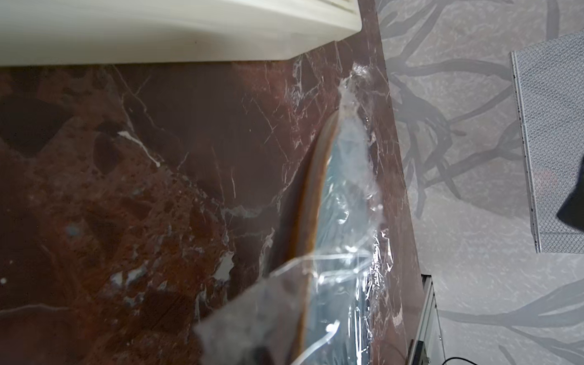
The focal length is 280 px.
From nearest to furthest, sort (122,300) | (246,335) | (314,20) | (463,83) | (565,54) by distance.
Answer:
(122,300)
(314,20)
(246,335)
(565,54)
(463,83)

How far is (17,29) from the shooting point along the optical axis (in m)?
0.075

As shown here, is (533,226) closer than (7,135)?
No

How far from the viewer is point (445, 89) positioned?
67.4cm

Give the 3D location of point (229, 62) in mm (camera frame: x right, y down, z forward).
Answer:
(-49, -87, 210)

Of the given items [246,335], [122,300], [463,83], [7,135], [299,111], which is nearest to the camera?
[7,135]

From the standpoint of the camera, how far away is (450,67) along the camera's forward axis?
25.97 inches

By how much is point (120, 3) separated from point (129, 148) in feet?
0.249

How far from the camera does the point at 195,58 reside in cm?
17.0

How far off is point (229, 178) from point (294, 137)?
10.1 centimetres

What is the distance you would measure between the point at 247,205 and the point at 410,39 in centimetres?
65.2

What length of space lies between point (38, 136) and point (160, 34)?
0.214 ft

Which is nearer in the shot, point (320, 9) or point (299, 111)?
point (320, 9)

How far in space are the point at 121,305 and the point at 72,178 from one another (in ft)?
0.201

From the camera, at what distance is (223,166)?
195 millimetres

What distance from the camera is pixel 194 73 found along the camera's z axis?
7.10 inches

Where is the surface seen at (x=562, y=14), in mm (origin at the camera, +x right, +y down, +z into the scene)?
(491, -290, 562)

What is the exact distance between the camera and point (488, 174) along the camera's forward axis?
672 millimetres

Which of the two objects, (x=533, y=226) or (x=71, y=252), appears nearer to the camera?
(x=71, y=252)

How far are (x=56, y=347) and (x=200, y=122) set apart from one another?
13.0 centimetres

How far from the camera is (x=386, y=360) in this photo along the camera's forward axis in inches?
17.07

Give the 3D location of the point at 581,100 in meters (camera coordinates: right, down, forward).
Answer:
(0.505, -0.138, 0.549)

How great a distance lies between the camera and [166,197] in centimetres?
15.5
